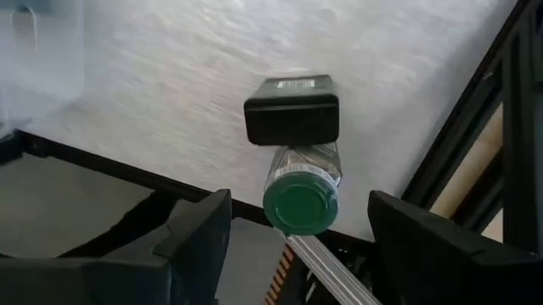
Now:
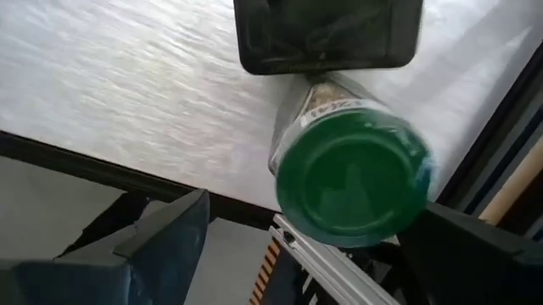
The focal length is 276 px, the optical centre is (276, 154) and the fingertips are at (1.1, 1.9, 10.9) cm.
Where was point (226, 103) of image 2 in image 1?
[244, 142]
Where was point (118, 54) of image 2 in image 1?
[175, 110]
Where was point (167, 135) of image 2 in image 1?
[204, 160]
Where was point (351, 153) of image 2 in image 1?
[298, 191]
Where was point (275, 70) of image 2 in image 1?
[265, 143]
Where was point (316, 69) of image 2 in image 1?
[287, 143]
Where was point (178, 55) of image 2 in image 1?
[214, 111]
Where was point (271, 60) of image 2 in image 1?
[263, 139]
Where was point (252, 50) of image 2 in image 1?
[255, 135]
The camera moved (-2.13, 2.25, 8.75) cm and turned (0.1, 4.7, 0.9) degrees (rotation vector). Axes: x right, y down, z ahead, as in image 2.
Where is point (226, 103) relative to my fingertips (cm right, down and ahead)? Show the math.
Match in image 1: (244, 142)
Lens distortion: small
With the camera's turn undone = (244, 142) rotated by (-0.1, -4.7, -0.9) degrees = (221, 143)
Parallax in y = 143 - 103 = 40 px
Pixels from centre = 143 - 154 = -11 px
Depth = (focal length * move down - pixels from centre * move ahead) / parallax = (276 * 2.25 - (-11) * 8.75) / 40 = (621 - (-96.25)) / 40 = 717.25 / 40 = 17.9 cm
Right of the camera = (x - centre x) * depth / focal length = (226 - 276) * 17.9 / 276 = -3.2 cm
Down from the camera = (y - centre y) * depth / focal length = (103 - 154) * 17.9 / 276 = -3.3 cm
Offset = (right, down, depth) - fingertips = (-3.2, -3.3, 17.9) - (1.1, 1.9, 10.9) = (-4.3, -5.2, 7.0) cm
Would the fingertips close on that exact spot? no
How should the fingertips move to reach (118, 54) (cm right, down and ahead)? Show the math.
Match in image 1: (175, 110)
Lens distortion: small
With the camera's turn undone = (175, 110) rotated by (-0.1, -4.7, -0.9) degrees = (148, 111)
Parallax in y = 111 - 54 = 57 px
Pixels from centre = 111 - 154 = -43 px
Depth = (focal length * move down - pixels from centre * move ahead) / parallax = (276 * 2.25 - (-43) * 8.75) / 57 = (621 - (-376.25)) / 57 = 997.25 / 57 = 17.5 cm
Right of the camera ≈ -10.2 cm
Down from the camera ≈ -6.4 cm
Offset = (right, down, depth) - fingertips = (-10.2, -6.4, 17.5) - (1.1, 1.9, 10.9) = (-11.3, -8.3, 6.6) cm
Would the fingertips close on that exact spot? no
